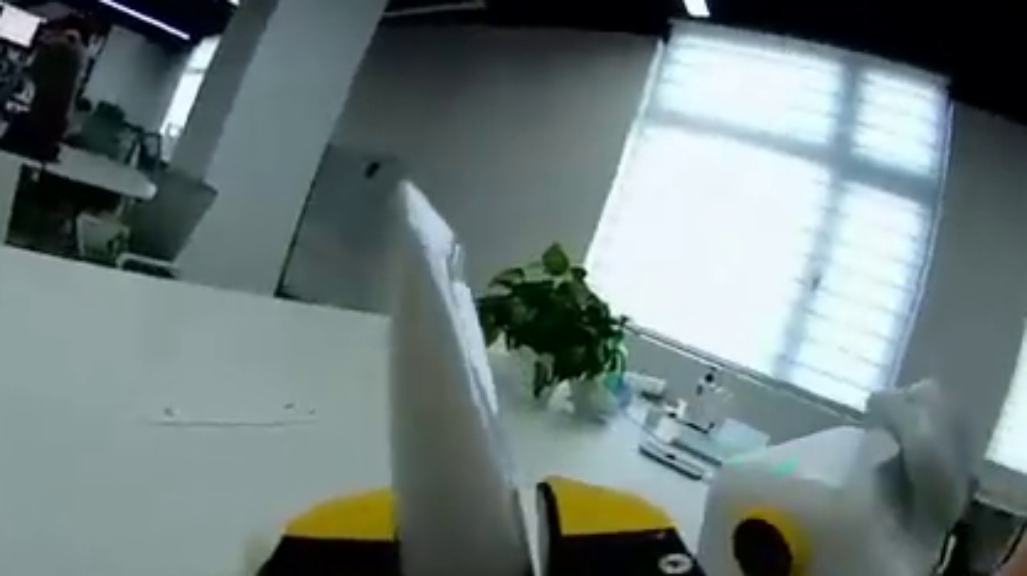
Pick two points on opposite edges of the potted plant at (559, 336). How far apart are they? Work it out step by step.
Physical size ≈ 23.2 cm
Edges: (528, 363), (604, 301)
Apparent size = √((604 - 528)² + (363 - 301)²) = 98 px
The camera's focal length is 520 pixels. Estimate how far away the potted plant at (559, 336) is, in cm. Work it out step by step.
Distance = focal length × physical size / apparent size = 520 × 23.2 / 98 = 123.1 cm
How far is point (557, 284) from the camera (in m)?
1.274
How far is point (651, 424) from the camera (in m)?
1.313
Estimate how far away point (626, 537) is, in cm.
8.2
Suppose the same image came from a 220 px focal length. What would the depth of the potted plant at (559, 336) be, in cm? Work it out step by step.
Distance = focal length × physical size / apparent size = 220 × 23.2 / 98 = 52.1 cm
